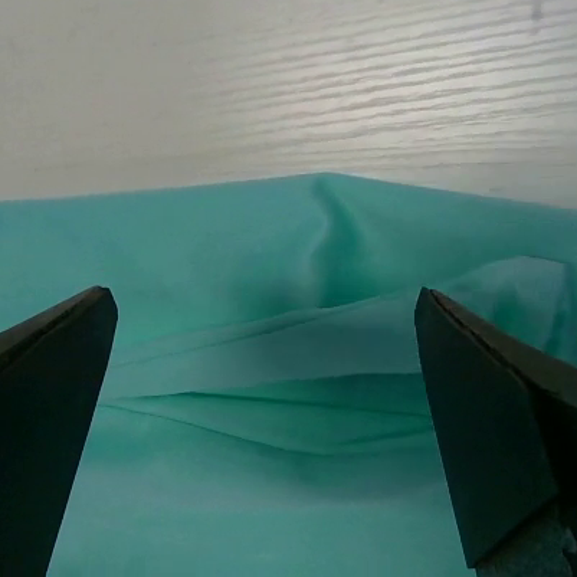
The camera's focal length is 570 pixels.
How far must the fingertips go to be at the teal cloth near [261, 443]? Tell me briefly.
The gap between the jaw tips and the teal cloth near [261, 443] is about 4.5 inches.
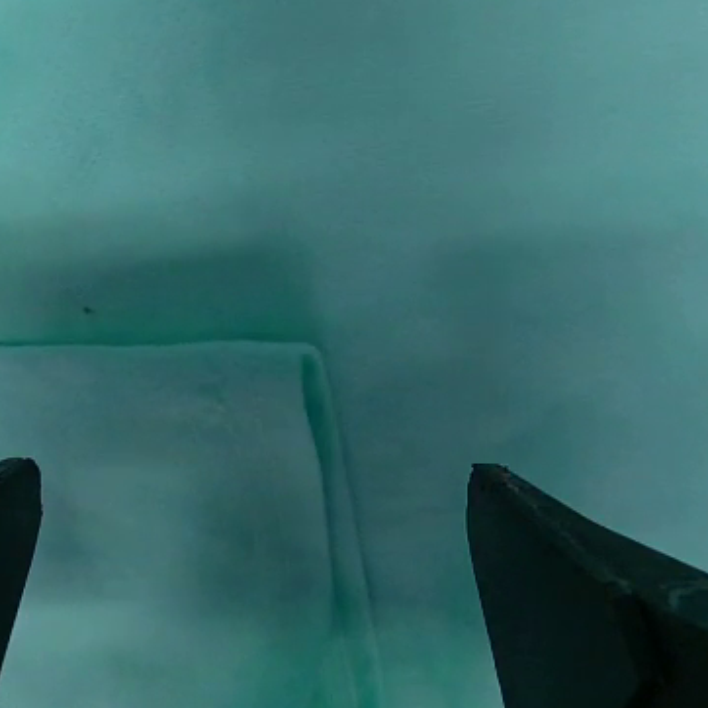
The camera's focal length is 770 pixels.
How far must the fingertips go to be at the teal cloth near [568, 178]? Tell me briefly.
The gap between the jaw tips and the teal cloth near [568, 178] is about 3.1 inches.
